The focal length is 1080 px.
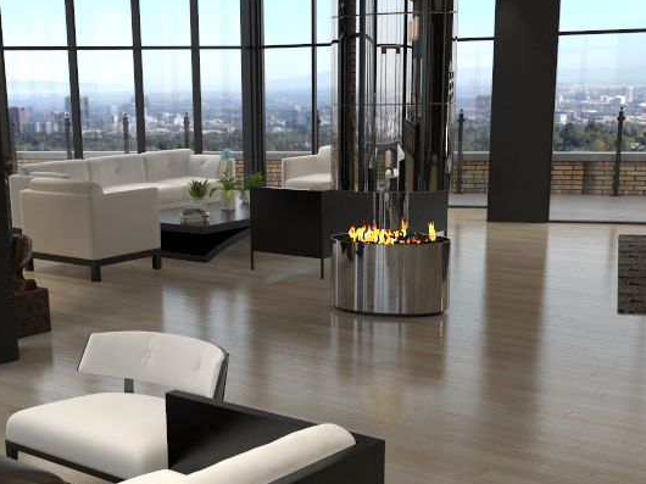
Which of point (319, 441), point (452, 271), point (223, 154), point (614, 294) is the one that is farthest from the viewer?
point (223, 154)

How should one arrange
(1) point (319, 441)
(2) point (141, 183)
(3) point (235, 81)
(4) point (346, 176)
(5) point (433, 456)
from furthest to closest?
(3) point (235, 81)
(2) point (141, 183)
(4) point (346, 176)
(5) point (433, 456)
(1) point (319, 441)

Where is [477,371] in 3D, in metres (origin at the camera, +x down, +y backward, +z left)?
(0.76, -6.39, -0.90)

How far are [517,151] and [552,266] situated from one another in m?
2.91

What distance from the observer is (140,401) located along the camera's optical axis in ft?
14.1

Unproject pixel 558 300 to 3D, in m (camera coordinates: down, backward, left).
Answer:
(0.45, -8.35, -1.77)

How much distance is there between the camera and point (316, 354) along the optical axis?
6787mm

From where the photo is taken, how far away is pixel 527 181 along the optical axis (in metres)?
12.4

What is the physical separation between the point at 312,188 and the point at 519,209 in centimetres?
395

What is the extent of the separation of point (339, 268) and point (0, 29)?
17.2ft

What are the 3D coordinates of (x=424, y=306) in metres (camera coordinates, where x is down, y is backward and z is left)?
(0.47, -7.77, -0.72)

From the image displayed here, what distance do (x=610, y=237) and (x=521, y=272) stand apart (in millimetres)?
2281

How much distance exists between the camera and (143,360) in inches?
177

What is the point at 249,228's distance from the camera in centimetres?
1058

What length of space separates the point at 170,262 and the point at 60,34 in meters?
3.27

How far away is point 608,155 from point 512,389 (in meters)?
6.83

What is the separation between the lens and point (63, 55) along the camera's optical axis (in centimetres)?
1190

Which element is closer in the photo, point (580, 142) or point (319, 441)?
point (319, 441)

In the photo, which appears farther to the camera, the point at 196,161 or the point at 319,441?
the point at 196,161

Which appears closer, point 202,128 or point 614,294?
point 614,294

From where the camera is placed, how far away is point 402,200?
786 centimetres

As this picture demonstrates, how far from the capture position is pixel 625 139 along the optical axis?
40.1 feet

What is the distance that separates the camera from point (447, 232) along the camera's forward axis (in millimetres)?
11894
